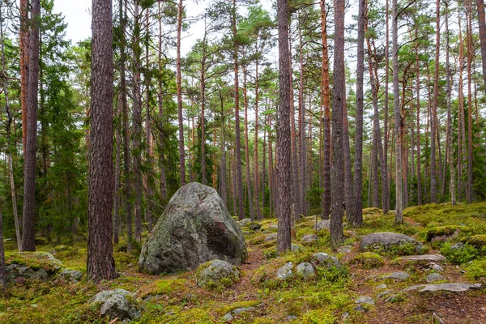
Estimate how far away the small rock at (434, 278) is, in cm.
469.9
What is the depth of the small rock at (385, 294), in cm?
431.6
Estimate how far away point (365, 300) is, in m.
4.191
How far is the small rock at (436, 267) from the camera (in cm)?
517.0
